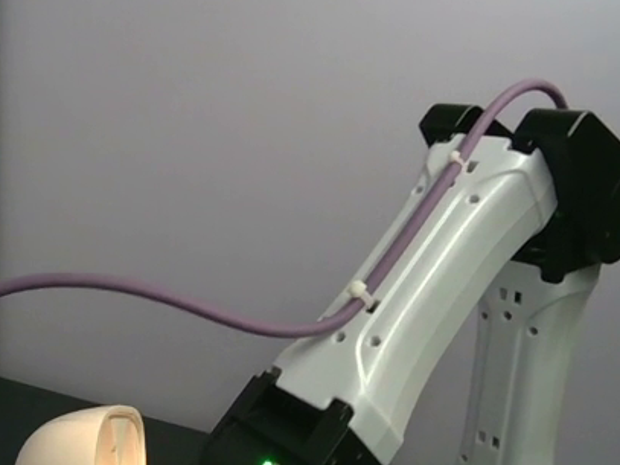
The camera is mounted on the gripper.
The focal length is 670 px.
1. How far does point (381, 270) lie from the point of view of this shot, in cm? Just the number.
34.7
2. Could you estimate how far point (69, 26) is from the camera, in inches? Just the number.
34.9
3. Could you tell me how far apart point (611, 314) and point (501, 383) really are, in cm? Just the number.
37.9
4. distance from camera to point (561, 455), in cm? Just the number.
81.0
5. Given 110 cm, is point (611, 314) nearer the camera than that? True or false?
True
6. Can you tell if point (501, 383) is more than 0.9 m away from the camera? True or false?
False
